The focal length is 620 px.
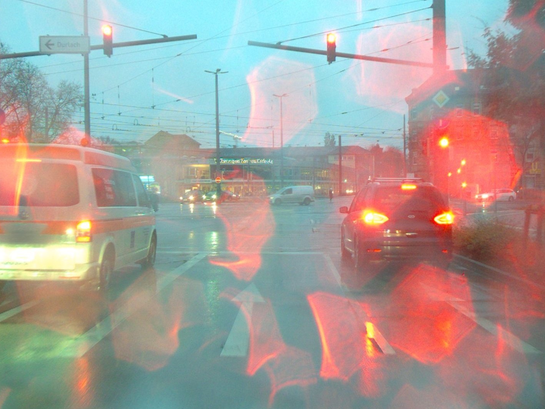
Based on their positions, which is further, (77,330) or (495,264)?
(495,264)

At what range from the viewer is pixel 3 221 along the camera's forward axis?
8.36 m

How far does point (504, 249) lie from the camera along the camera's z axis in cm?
1421

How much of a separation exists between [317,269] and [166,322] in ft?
17.0

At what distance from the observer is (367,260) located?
470 inches

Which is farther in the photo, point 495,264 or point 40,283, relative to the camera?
point 495,264

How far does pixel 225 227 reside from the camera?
67455mm

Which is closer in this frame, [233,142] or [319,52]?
[319,52]

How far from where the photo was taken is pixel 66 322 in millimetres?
8290

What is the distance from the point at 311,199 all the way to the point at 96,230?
52.4 meters

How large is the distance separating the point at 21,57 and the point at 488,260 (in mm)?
14176

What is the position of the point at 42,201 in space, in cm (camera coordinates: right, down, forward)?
(-312, -3, 841)

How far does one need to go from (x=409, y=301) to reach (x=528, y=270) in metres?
2.30

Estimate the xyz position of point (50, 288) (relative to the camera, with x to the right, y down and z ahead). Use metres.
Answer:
(-2.94, 1.06, 8.24)

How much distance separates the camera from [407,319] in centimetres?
1164

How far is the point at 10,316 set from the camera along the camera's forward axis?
8.19m

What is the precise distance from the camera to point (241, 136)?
221 feet

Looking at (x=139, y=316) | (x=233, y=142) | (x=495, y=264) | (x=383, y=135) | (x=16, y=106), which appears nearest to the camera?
(x=139, y=316)

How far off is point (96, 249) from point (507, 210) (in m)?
11.7

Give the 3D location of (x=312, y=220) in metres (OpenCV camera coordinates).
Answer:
(0.76, 0.29, 11.93)

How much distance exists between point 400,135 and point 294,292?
38.4 feet

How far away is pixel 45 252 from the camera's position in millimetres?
8365

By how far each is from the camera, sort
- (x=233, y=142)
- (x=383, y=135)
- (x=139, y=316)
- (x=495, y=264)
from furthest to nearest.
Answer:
1. (x=233, y=142)
2. (x=383, y=135)
3. (x=495, y=264)
4. (x=139, y=316)
